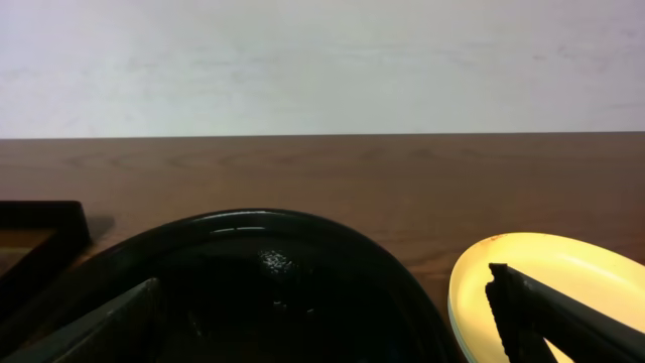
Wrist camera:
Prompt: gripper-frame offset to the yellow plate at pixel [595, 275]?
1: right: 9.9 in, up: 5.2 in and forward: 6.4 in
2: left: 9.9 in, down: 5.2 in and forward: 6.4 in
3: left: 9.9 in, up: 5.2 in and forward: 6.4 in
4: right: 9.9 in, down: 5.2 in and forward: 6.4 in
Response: 4

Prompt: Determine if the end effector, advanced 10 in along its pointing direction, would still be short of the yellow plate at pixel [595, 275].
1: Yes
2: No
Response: 2

